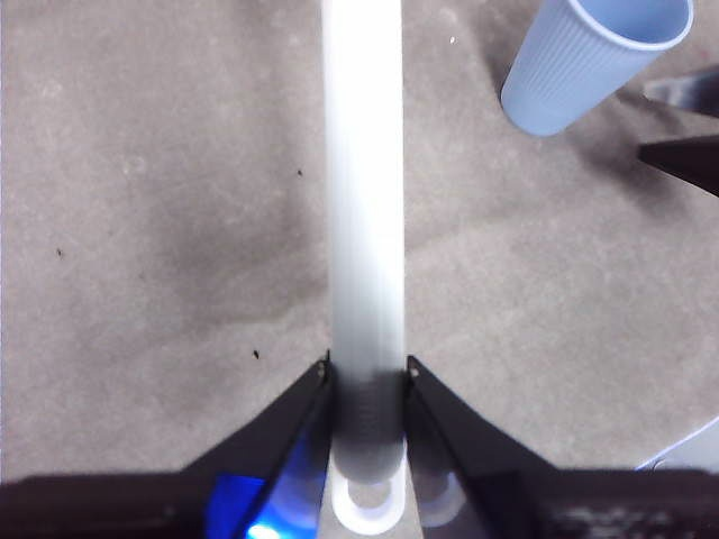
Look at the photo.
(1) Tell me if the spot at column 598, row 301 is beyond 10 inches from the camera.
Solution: Yes.
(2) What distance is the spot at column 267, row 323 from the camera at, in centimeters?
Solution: It's 29.6 centimeters away.
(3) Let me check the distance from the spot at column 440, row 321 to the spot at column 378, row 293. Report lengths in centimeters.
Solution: About 20.9 centimeters.
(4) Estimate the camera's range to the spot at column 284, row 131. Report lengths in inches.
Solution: Maybe 13.3 inches.
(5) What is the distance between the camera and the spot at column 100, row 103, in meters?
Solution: About 0.322 meters from the camera.
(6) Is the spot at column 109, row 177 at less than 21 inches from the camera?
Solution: Yes.
